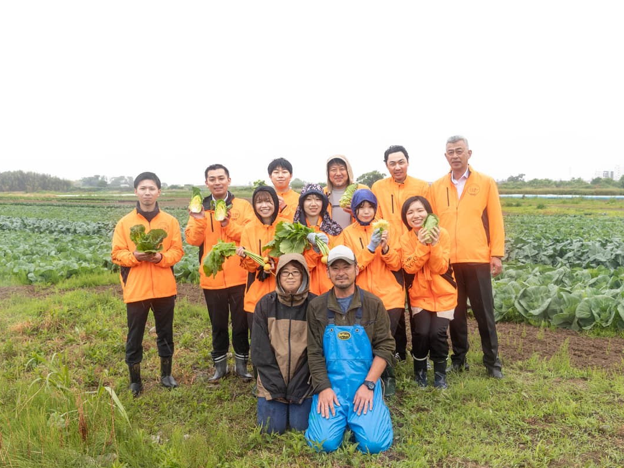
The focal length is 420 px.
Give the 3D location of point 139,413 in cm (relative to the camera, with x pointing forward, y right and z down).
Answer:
(409, -165, 173)

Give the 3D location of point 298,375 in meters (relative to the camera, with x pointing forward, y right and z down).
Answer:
(3.83, -0.12, 1.28)

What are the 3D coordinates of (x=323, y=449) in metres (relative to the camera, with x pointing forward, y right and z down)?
(3.41, 0.09, 1.73)

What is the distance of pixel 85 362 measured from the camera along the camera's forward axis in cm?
546

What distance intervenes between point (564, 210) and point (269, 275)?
33510mm

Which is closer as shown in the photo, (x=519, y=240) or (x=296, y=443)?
(x=296, y=443)

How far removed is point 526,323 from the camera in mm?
6412

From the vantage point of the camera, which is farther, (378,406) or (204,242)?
(204,242)

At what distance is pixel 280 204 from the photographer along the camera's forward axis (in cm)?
481

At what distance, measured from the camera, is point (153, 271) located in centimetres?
445

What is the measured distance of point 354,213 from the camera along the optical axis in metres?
4.27

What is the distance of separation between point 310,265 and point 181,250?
58.2 inches

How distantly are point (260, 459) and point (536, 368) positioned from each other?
331 cm

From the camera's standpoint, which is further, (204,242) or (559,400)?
(204,242)

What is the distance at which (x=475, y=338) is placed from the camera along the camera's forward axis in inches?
230

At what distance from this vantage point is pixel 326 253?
406 centimetres

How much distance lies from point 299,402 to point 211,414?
0.93 m

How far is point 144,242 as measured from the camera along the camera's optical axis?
4.23m

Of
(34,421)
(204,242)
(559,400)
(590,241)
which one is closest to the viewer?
(34,421)

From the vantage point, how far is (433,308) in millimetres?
4358

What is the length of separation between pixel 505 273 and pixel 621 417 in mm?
5177

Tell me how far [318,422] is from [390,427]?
0.60m

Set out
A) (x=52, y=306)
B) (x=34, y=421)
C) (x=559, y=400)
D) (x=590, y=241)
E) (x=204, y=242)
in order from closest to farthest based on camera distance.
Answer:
(x=34, y=421) → (x=559, y=400) → (x=204, y=242) → (x=52, y=306) → (x=590, y=241)
